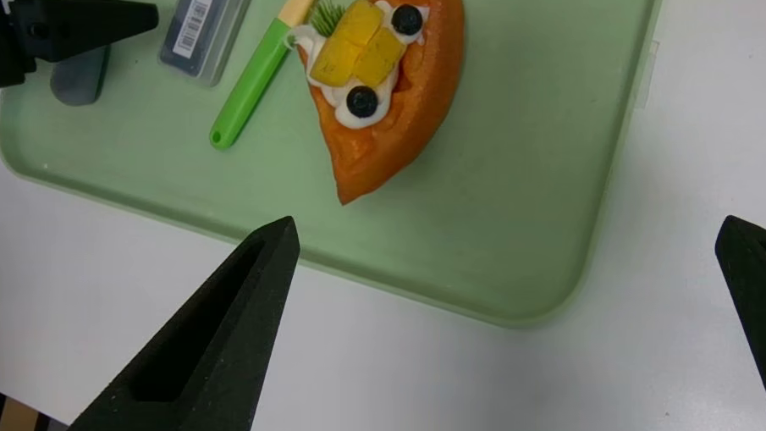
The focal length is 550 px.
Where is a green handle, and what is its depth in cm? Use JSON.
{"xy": [271, 50], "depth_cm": 28.6}
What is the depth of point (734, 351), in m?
0.23
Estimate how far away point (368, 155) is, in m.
0.24
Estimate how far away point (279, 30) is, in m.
0.28
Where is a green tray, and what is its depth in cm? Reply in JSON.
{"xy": [471, 236], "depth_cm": 26.4}
